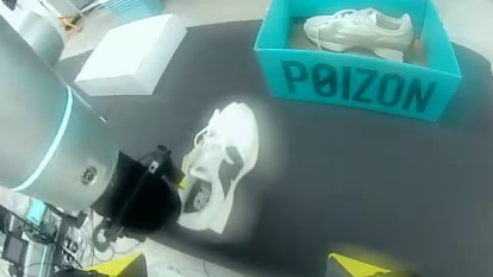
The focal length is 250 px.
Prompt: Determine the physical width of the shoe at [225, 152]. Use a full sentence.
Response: A gripper closing on the shoe at [225, 152] needs an opening of about 11.8 cm.

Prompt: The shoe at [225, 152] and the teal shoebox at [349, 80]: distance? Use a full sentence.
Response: The Euclidean distance from the shoe at [225, 152] to the teal shoebox at [349, 80] measures 28.2 cm.

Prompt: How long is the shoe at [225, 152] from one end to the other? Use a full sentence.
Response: The object referred to as the shoe at [225, 152] is roughly 27.8 cm long.

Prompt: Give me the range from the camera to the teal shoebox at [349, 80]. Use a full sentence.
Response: From the lens, the teal shoebox at [349, 80] is about 43.3 cm away.

